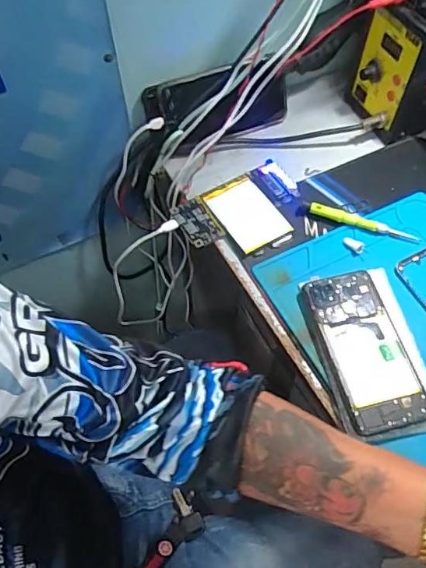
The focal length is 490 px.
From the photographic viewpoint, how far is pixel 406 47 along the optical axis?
540 millimetres

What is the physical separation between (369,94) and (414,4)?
11.4 centimetres

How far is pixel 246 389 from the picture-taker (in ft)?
1.195

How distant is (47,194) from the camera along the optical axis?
1.965 feet

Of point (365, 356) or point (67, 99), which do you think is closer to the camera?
point (365, 356)

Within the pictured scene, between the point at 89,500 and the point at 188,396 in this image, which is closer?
the point at 188,396

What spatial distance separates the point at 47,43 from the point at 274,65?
8.67 inches

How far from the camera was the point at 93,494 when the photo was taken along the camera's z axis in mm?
495

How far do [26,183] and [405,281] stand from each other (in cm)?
43.4

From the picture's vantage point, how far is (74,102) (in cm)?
53.1

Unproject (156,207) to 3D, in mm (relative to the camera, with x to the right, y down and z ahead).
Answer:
(-72, -96, 637)

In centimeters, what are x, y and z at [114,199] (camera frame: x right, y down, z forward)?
(-12.6, -10.7, 64.1)

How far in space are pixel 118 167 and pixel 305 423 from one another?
405 millimetres

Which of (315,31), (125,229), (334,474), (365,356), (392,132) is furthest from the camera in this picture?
(125,229)

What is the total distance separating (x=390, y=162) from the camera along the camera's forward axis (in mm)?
603

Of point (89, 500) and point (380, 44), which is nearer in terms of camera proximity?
point (89, 500)

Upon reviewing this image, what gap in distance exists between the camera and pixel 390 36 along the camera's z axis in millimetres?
551

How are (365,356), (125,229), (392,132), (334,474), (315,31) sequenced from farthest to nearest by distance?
(125,229) → (392,132) → (315,31) → (365,356) → (334,474)

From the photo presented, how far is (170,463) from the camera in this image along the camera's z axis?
0.355 m

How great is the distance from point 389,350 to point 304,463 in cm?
16.2

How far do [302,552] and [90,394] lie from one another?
1.151 ft

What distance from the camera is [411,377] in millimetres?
435

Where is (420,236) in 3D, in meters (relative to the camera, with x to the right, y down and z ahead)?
(0.227, -0.051, 0.530)
